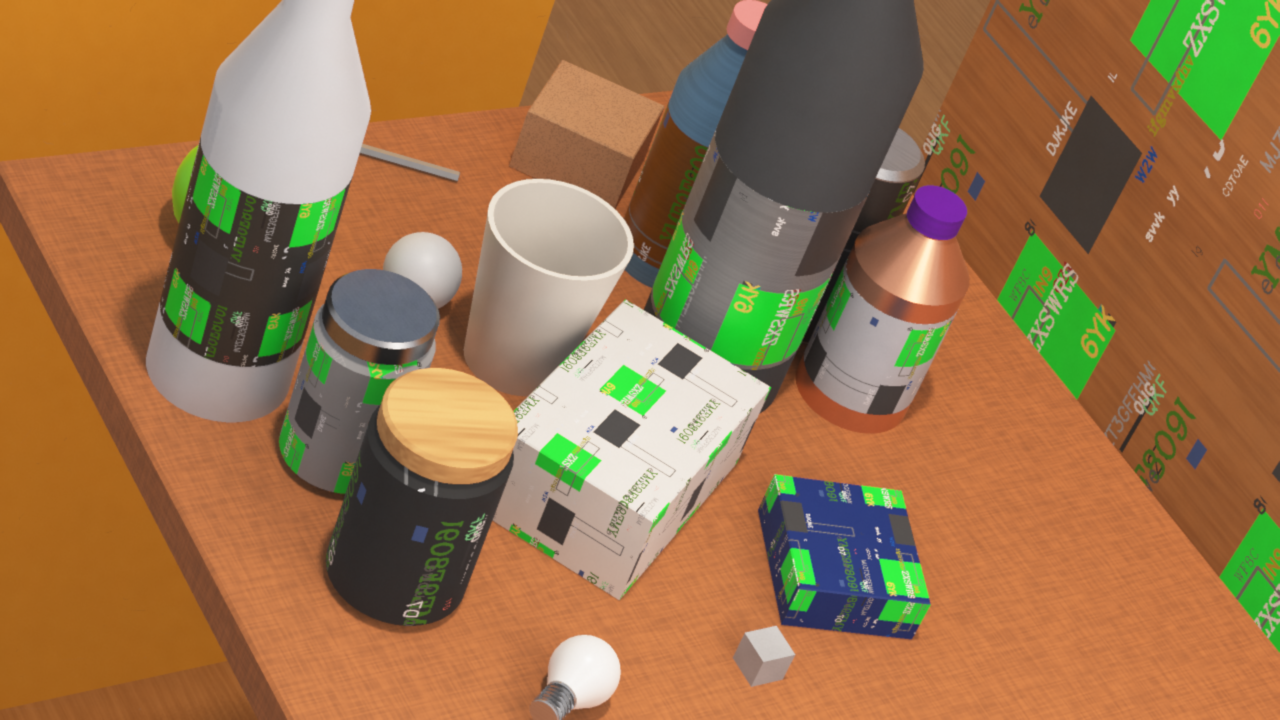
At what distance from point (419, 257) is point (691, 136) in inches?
6.58

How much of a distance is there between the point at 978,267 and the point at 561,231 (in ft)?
1.639

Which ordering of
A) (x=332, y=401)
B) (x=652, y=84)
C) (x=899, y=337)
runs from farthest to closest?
(x=652, y=84), (x=899, y=337), (x=332, y=401)

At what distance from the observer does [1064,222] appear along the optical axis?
1.842 meters

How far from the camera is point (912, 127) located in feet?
11.376

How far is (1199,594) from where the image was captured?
1554 mm

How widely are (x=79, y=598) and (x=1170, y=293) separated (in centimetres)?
102.3

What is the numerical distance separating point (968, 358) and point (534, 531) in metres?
0.349

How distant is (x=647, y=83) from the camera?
336.7cm

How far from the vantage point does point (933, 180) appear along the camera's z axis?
6.399 feet

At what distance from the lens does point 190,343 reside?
4.577 feet

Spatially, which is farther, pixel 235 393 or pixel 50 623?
pixel 50 623

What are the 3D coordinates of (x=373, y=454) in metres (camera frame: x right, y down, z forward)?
(-0.125, 0.044, 1.300)

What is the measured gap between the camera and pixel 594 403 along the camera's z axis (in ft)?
4.684

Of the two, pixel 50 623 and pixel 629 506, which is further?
pixel 50 623

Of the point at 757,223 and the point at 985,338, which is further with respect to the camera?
the point at 985,338

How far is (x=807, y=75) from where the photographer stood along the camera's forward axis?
1.390 meters

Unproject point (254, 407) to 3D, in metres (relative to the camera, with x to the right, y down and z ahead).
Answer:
(-0.198, 0.024, 1.425)

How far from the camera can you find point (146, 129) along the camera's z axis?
198.8cm

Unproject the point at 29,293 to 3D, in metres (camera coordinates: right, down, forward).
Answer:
(-0.451, -0.049, 2.050)

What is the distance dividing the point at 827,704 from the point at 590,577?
0.447 ft

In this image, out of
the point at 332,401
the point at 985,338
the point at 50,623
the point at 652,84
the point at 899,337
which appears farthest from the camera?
the point at 652,84

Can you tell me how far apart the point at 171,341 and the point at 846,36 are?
1.223 feet
